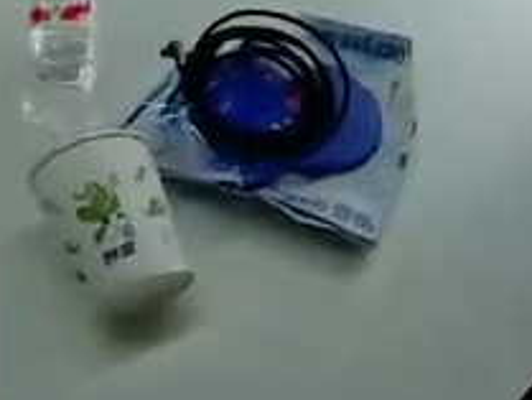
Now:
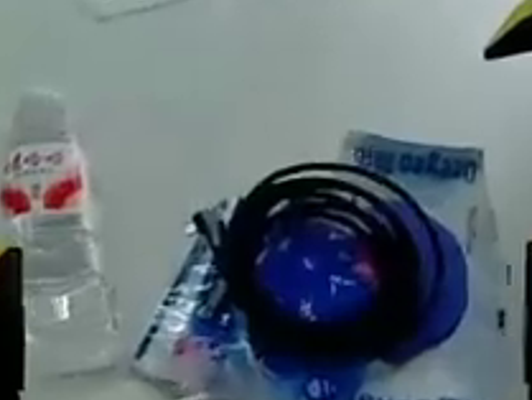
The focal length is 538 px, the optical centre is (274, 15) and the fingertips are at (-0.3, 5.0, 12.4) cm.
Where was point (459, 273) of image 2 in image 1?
[369, 119]
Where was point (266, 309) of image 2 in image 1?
[211, 115]
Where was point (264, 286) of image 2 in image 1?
[213, 100]
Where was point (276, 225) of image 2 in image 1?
[229, 59]
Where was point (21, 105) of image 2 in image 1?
out of view
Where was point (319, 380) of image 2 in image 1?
[243, 169]
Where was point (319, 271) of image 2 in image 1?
[258, 97]
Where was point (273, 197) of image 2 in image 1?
[228, 35]
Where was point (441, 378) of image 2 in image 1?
[345, 196]
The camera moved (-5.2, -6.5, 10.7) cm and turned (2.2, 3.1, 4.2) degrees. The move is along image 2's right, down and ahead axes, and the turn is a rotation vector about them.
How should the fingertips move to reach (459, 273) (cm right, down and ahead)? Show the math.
Match in image 1: (369, 119)
Lens distortion: too large to triangulate
Estimated depth ≈ 28.5 cm
Right of the camera ≈ 11.2 cm
Down from the camera ≈ 15.7 cm
From the fingertips = (right, down, depth) - fingertips = (11.2, 15.7, 28.5) - (-0.3, 5.0, 12.4) = (11.5, 10.7, 16.1) cm
Between the fingers? no
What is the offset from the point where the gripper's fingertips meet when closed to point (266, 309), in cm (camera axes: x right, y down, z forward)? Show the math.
Match in image 1: (211, 115)
Lens distortion: too large to triangulate
Estimated depth ≈ 24.1 cm
Right of the camera ≈ -0.4 cm
Down from the camera ≈ 14.8 cm
From the fingertips = (right, down, depth) - fingertips = (-0.4, 14.8, 24.1) - (-0.3, 5.0, 12.4) = (-0.1, 9.8, 11.7) cm
Between the fingers? no
